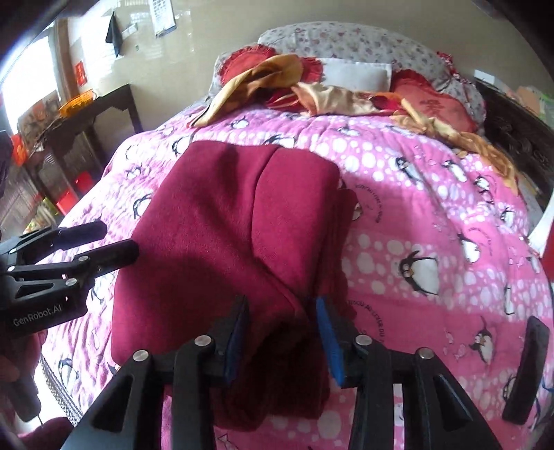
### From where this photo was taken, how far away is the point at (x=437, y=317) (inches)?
6.2 in or so.

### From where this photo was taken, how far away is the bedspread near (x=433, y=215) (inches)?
8.1 in or so.

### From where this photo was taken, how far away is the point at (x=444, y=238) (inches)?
7.6 in or so.

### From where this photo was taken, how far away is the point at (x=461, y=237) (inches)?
8.4 in or so.

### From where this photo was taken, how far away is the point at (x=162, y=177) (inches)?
12.5 in or so.

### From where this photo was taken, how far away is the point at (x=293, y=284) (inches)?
5.2 in or so.

